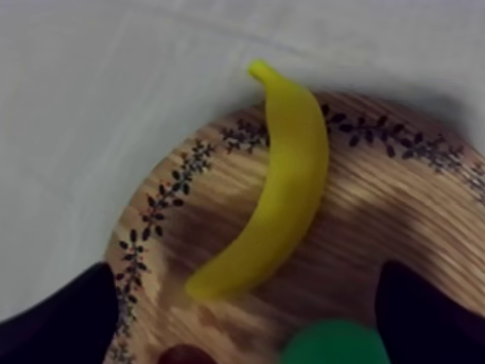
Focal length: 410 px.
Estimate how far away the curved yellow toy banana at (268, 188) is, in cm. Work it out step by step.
Actual size ≈ 12.5 cm
Edges: (238, 293), (299, 85)
Size in pixels = √((299 − 238)² + (293 − 85)²) = 217 px
Distance = focal length × actual size / size in pixels = 410 × 12.5 / 217 = 23.6 cm
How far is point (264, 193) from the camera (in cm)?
22.5
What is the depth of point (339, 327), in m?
0.198
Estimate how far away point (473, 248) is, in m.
0.221
